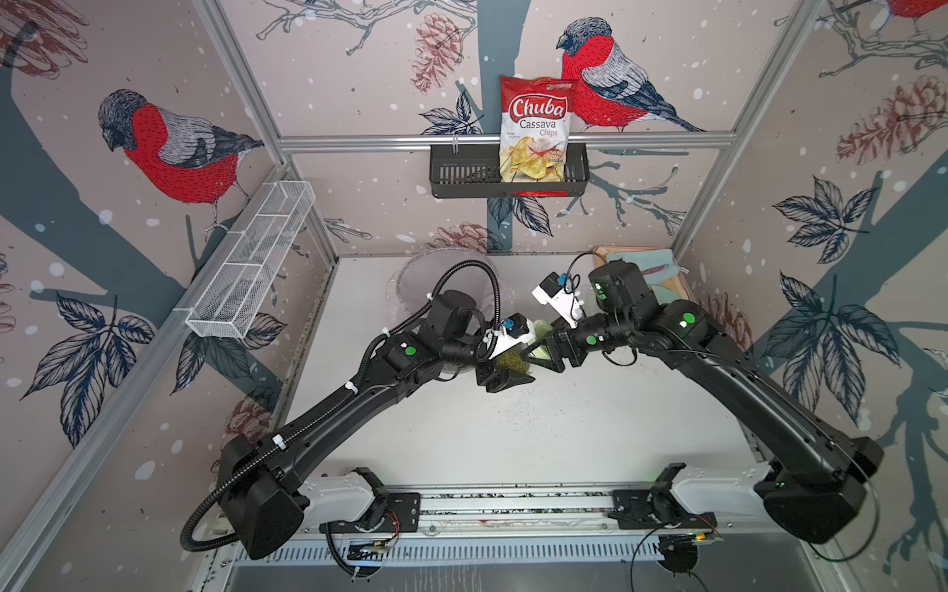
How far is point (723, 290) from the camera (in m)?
1.05
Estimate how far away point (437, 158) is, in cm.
95.6
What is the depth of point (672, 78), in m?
0.88
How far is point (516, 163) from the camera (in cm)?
91.3
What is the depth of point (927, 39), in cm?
55.7
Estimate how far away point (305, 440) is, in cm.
42.5
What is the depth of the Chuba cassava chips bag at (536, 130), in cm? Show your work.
Physical size: about 24.6 cm
Opposite edges: (534, 183), (538, 77)
Size in the image = sqrt((538 - 534)^2 + (183 - 77)^2) = 106 px
Focal length: about 360 px
Depth = focal length * physical size / size in the image = 360 * 24.6 / 106 = 83.5 cm
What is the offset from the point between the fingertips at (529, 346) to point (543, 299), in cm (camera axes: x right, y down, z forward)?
1.6, -8.8, -5.8
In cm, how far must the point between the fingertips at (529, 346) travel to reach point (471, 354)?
11.5
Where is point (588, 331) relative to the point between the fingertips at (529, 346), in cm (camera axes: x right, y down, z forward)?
8.1, -3.8, -9.0
